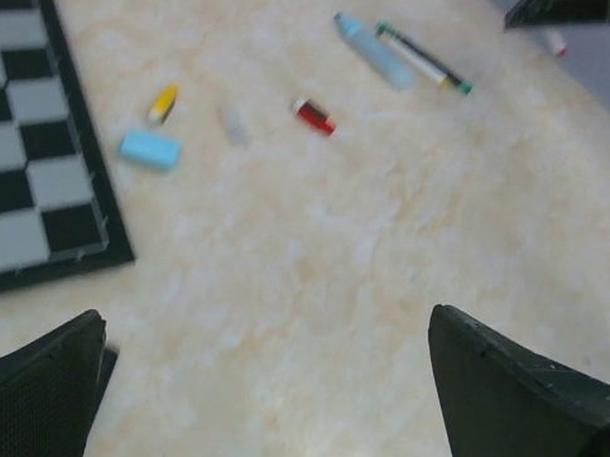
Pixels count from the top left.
To be level with the light-blue pen, the gripper must still advance 40 cm.
In this image, the light-blue pen sits on the gripper's right.
